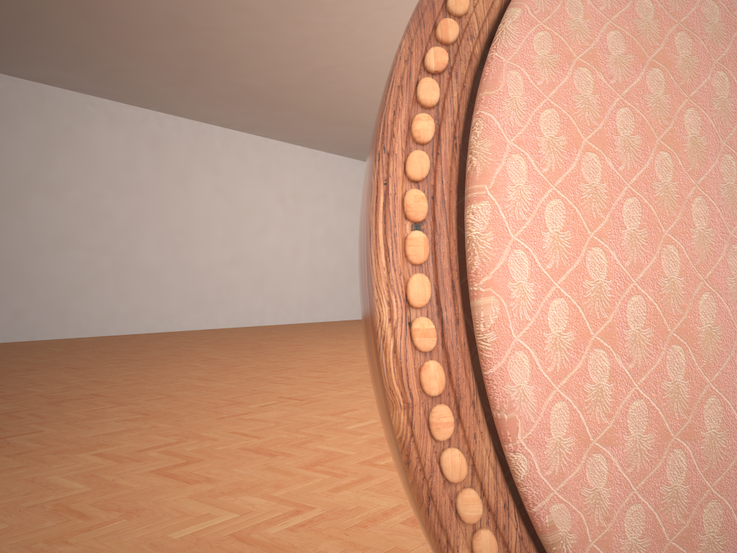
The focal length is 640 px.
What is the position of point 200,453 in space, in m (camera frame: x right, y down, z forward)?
(-0.76, 0.76, 2.87)

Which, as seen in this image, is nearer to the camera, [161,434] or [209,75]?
[161,434]

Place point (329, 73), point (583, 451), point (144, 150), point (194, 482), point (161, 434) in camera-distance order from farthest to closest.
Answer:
1. point (144, 150)
2. point (329, 73)
3. point (161, 434)
4. point (194, 482)
5. point (583, 451)

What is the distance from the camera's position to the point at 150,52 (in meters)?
8.71

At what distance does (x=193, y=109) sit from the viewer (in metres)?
11.4

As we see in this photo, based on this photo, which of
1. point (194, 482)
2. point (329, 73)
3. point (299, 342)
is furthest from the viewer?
point (329, 73)

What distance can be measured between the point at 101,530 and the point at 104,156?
32.7 ft

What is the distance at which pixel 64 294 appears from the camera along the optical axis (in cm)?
1020

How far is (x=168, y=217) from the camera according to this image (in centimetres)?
1171

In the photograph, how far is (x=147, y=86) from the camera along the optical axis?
10.2 metres

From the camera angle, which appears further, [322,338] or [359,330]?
[359,330]

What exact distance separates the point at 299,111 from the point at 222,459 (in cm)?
971

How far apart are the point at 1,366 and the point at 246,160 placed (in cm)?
772

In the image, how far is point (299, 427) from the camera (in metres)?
3.40

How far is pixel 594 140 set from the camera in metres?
0.21

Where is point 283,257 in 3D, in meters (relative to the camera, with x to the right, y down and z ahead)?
(-1.85, -0.59, 13.98)

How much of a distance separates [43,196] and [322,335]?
4861 mm

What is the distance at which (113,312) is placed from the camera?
1085 centimetres

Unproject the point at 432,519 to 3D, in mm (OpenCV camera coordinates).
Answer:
(21, 76, 206)

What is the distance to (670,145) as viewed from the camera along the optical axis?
216 millimetres

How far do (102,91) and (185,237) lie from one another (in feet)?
9.52

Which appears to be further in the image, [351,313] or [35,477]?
[351,313]

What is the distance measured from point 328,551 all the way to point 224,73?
8.97 meters
